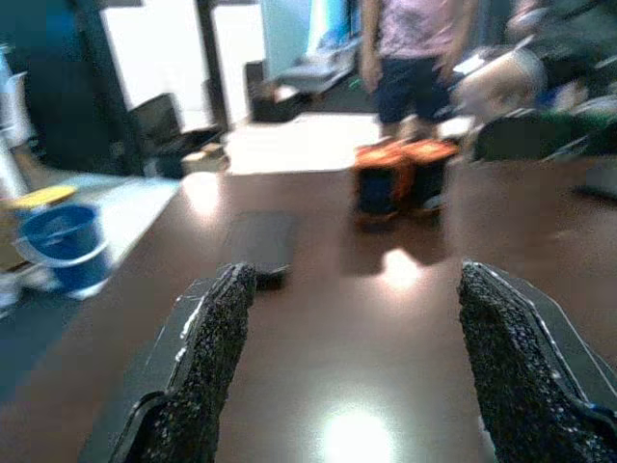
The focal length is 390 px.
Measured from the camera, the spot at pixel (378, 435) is 27.2 centimetres away.
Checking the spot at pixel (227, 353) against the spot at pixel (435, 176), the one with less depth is the spot at pixel (227, 353).
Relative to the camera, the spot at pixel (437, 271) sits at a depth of 43.8 centimetres.
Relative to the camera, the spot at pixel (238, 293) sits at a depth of 10.2 centimetres.
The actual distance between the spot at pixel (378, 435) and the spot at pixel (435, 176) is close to 35.7 centimetres.
